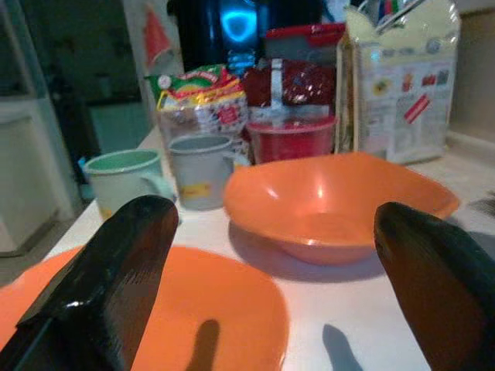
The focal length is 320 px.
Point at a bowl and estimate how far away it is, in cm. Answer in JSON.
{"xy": [332, 201], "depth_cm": 34.4}
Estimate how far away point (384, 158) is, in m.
0.456
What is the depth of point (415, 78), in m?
0.423
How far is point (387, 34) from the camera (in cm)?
44.0
